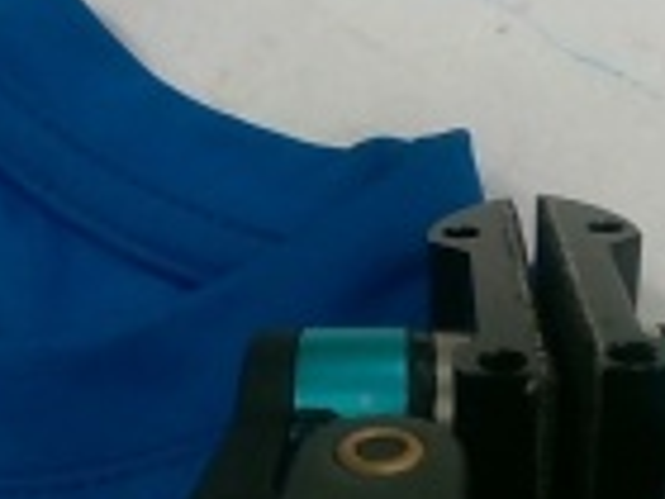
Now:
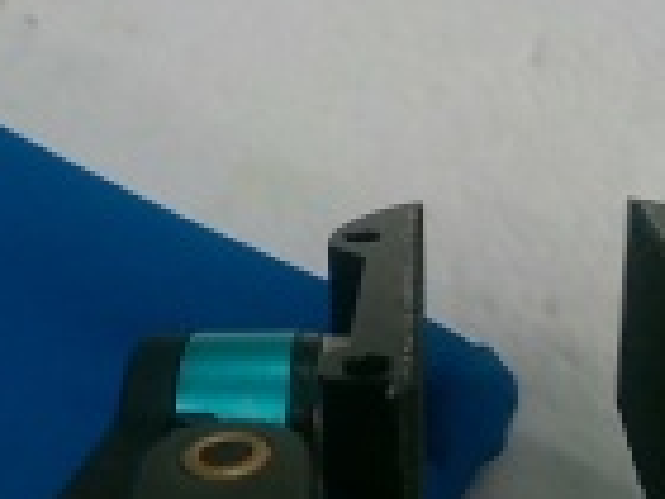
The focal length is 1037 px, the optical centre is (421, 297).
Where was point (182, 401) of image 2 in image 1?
on the gripper
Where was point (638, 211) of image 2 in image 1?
on the gripper
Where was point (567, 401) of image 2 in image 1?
out of view
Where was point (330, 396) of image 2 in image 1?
on the gripper
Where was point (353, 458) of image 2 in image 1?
on the gripper
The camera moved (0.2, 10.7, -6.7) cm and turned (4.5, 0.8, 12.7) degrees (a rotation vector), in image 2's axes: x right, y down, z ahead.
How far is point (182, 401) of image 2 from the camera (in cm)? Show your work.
Match in image 1: it moves with the camera, so can't triangulate
Depth by eye ≈ 8.3 cm
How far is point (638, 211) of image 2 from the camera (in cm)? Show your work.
Match in image 1: it moves with the camera, so can't triangulate
Depth by eye ≈ 9.6 cm
